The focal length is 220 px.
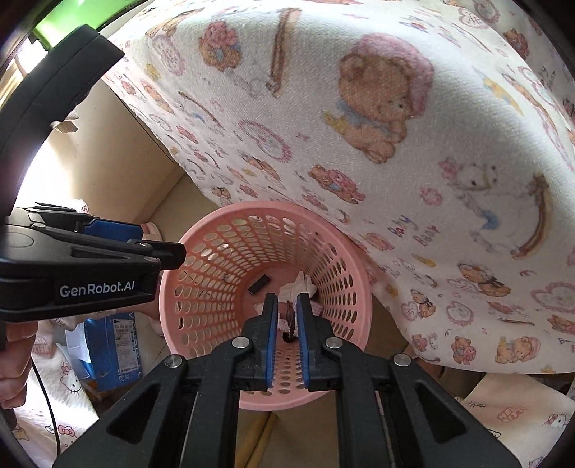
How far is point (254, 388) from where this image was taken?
0.06m

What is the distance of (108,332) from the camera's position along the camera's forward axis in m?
0.37

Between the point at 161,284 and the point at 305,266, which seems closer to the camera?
the point at 161,284

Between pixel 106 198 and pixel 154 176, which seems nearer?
pixel 106 198

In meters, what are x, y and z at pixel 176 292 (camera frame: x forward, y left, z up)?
(0.261, 0.145, -0.066)

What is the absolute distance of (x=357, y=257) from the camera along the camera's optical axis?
0.749 ft

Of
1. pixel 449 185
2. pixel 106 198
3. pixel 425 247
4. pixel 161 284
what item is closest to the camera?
pixel 449 185

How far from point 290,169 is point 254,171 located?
6.6cm

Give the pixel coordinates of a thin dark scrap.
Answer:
[289, 317]

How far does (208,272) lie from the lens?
32.2 cm

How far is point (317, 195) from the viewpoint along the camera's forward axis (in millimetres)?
148

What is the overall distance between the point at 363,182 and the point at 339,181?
18 mm

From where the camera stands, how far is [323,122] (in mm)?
67

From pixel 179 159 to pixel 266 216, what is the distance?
6.83 inches

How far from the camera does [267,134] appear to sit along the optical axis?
0.334 feet

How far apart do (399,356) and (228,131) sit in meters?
0.15

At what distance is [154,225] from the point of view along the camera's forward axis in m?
0.49

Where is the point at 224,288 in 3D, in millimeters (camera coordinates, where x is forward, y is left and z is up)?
(383, 113, -82)
